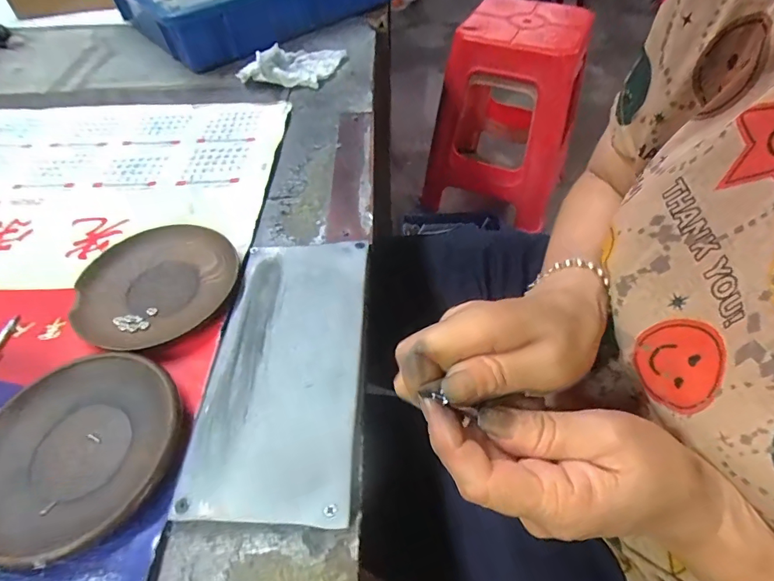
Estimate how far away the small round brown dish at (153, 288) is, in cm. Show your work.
Edge pixels: (73, 329), (235, 249)
Physical span ≈ 13.7 cm
Span in the image = sqrt((235 - 73)^2 + (329 - 249)^2) = 181 px
Focal length ≈ 430 px
Distance = focal length * physical span / span in the image = 430 * 13.7 / 181 = 32.5 cm
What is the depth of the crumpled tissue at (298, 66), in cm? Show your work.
Edge pixels: (236, 76), (346, 51)
Physical span ≈ 13.6 cm
Span in the image = sqrt((346 - 236)^2 + (76 - 51)^2) = 113 px
Distance = focal length * physical span / span in the image = 430 * 13.6 / 113 = 51.8 cm
